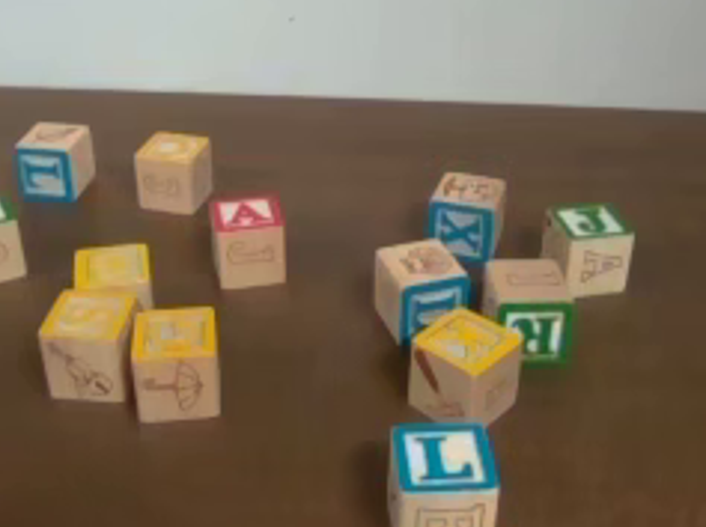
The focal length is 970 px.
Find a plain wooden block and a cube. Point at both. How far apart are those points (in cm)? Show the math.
Plain wooden block: at (84, 329), depth ≈ 36.5 cm
Cube: at (171, 346), depth ≈ 35.5 cm
Gap in the image plane ≈ 3.5 cm
Depth gap = 36.5 - 35.5 = 1.0 cm
Straight-line distance = √(gap in the image plane² + depth gap²) = √(3.5² + 1.0²) = 3.6 cm
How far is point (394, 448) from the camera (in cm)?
30.8
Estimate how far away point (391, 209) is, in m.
0.507
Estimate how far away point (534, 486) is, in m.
0.335
